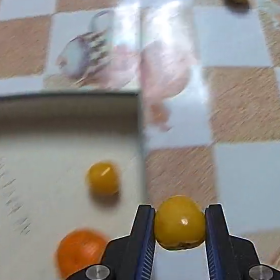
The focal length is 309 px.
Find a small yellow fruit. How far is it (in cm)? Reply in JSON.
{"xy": [103, 179], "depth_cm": 18.9}
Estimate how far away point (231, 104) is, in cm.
23.9
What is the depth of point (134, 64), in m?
0.243
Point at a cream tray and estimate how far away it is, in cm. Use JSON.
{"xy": [12, 113], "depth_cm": 20.2}
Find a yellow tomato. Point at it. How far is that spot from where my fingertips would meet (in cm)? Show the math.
Where the fingertips would meet: at (179, 214), depth ≈ 13.1 cm
Yellow tomato: at (180, 222), depth ≈ 11.3 cm
Forward = object depth − fingertip depth = 11.3 − 13.1 = -1.8 cm
Right of the fingertips ≈ 0.0 cm
Down from the fingertips ≈ -0.2 cm
Distance = √(forward² + right² + down²) = √((-1.8)² + 0.0² + (-0.2)²) = 1.8 cm
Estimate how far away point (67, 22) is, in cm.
25.1
